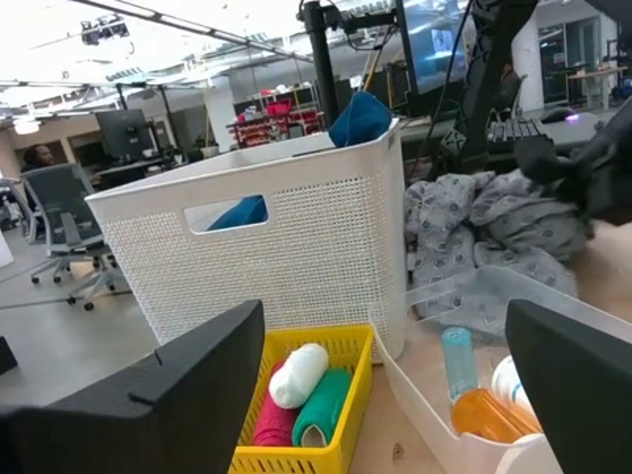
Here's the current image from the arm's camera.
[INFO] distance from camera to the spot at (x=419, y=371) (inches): 16
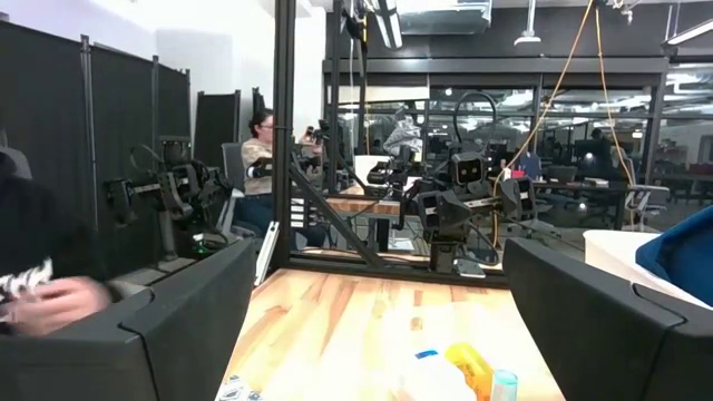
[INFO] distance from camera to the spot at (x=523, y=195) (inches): 23
